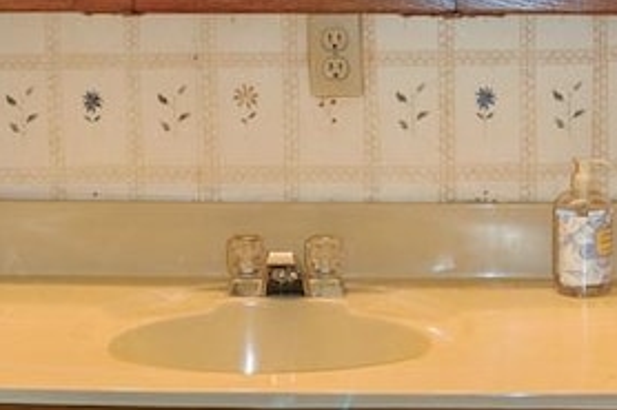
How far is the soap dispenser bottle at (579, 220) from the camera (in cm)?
229.3
